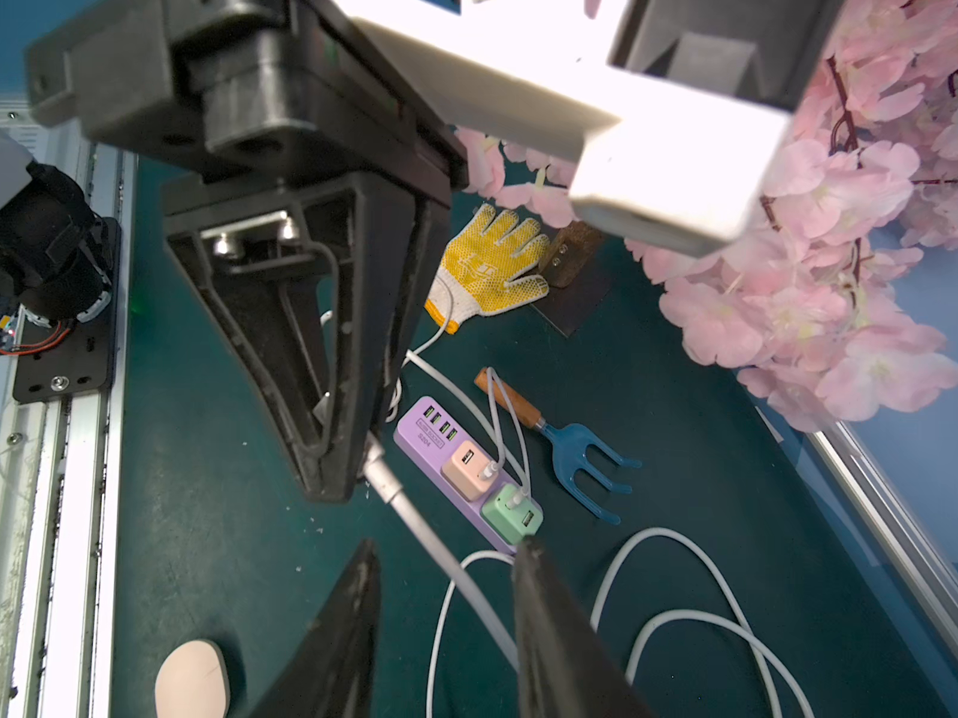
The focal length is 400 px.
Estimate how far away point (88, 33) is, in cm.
7.6
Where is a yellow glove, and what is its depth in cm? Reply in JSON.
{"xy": [493, 250], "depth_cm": 57.6}
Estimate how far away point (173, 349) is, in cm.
42.6
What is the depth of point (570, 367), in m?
0.52
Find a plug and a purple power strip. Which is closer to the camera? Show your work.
Plug: at (517, 522), depth: about 34.0 cm
Purple power strip: at (425, 444), depth: about 39.8 cm
Comparison: 34.0 < 39.8
Answer: plug
